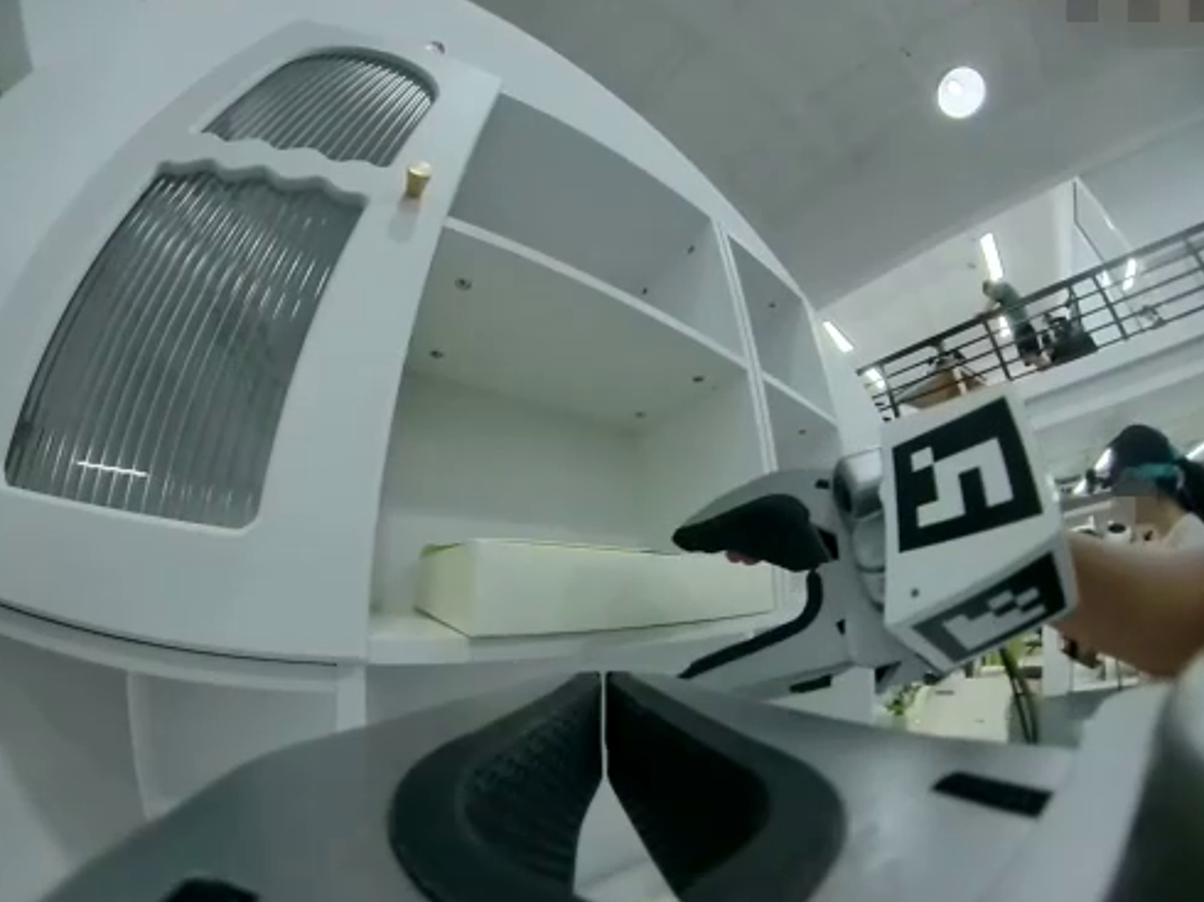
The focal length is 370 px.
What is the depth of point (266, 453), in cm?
15.4
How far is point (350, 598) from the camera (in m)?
0.164
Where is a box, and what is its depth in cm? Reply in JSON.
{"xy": [566, 586], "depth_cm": 23.2}
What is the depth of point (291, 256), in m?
0.178
